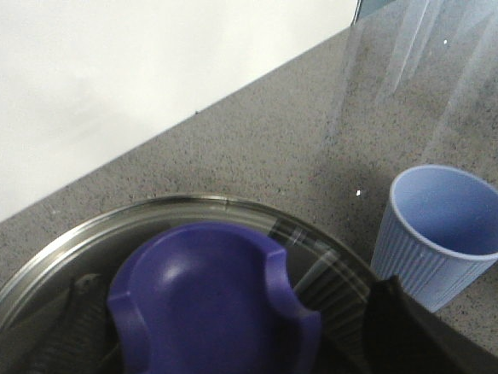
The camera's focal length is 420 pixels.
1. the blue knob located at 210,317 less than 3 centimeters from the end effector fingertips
yes
